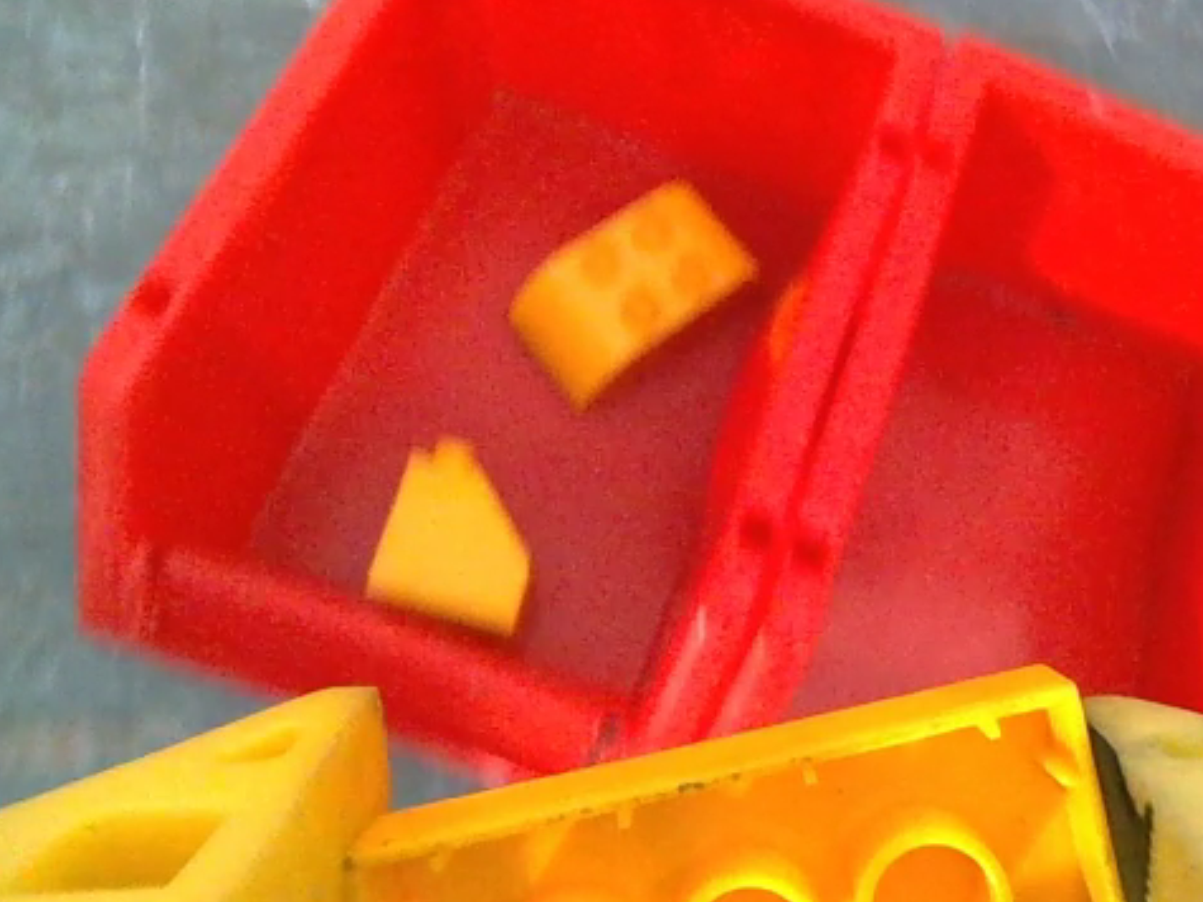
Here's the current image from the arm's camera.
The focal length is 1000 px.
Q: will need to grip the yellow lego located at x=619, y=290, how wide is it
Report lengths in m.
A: That'd be about 0.033 m.
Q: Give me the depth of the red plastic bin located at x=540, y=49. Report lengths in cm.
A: Roughly 25.6 cm.
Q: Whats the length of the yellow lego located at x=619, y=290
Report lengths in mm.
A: Best guess, 58 mm.
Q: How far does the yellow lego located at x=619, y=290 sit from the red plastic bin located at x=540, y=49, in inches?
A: Close to 2.7 in.
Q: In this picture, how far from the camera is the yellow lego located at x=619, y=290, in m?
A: That's 0.244 m.
